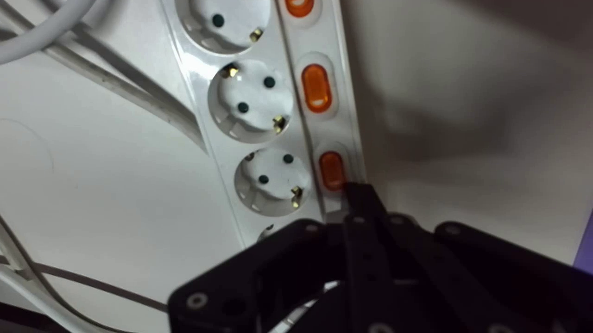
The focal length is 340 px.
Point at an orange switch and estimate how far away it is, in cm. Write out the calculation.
Pixel: (332, 171)
Endpoints: (320, 174), (344, 169)
Size in the image = sqrt((344 - 320)**2 + (174 - 169)**2) = 25 px
Real size ~ 1.2 cm
Distance = focal length * real size / size in the image = 340 * 1.2 / 25 = 16.3 cm
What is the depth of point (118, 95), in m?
0.181
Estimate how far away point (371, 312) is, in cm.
7.4
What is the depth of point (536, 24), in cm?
17.2
